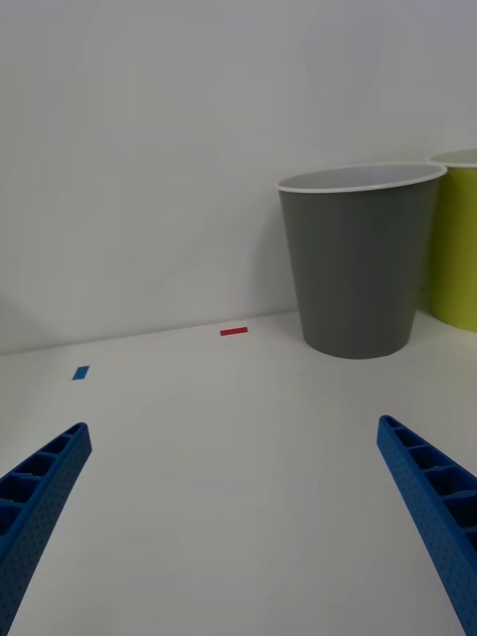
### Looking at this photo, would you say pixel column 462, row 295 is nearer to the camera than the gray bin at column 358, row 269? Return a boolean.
False

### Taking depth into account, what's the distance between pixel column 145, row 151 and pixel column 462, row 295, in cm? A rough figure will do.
Looks like 49 cm.

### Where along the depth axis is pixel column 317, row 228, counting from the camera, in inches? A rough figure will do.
Depth: 17 in.

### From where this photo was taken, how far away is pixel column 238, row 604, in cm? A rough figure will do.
The depth is 27 cm.

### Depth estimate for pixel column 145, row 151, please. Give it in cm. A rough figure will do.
Around 55 cm.

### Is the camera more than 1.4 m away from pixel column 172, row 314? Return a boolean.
False

